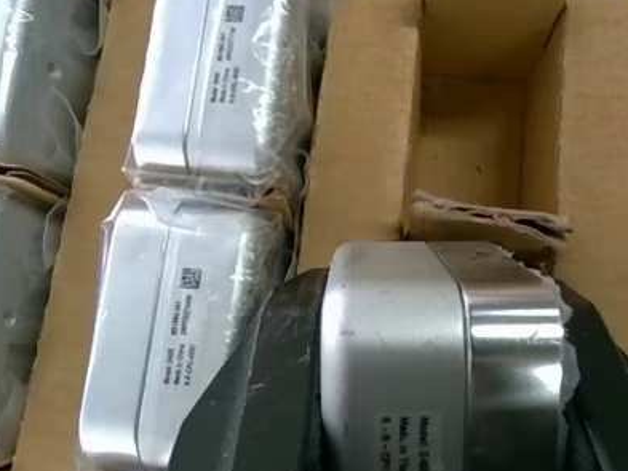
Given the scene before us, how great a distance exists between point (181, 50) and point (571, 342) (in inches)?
2.98

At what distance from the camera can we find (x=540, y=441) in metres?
0.060

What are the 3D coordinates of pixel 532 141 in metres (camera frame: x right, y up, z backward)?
(0.044, 0.019, -0.126)

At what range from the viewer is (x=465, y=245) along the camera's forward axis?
0.297 ft

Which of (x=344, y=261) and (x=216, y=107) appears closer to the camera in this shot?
(x=344, y=261)

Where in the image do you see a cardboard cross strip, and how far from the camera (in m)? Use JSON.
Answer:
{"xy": [484, 216], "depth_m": 0.097}

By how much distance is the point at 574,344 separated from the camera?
0.227 feet

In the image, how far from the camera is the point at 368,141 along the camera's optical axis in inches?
4.35

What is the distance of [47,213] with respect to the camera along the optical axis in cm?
11.4

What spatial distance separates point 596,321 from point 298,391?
0.038 m

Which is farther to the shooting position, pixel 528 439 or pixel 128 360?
pixel 128 360

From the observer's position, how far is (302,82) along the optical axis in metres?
0.109

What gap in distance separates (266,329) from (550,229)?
5.0 cm

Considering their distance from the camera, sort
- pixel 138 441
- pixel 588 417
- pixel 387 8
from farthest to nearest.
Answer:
pixel 387 8 > pixel 138 441 > pixel 588 417

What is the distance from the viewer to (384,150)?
11.0 cm

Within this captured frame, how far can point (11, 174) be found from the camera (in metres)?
0.107

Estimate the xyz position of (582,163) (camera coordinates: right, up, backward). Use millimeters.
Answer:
(45, 12, -104)
